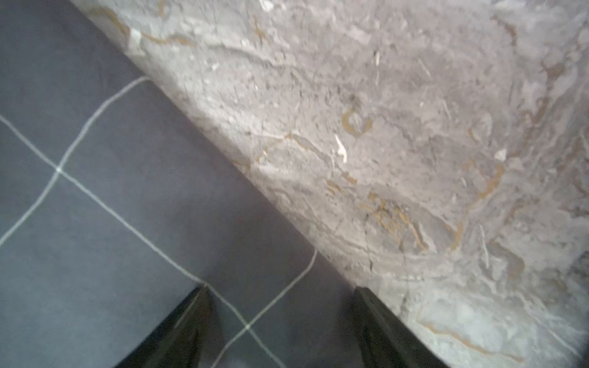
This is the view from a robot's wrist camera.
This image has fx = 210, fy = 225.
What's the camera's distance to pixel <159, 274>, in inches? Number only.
3.5
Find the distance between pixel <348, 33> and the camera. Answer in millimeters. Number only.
94
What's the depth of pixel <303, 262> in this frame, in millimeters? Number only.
94
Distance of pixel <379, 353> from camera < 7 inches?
yes
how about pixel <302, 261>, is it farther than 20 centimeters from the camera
no
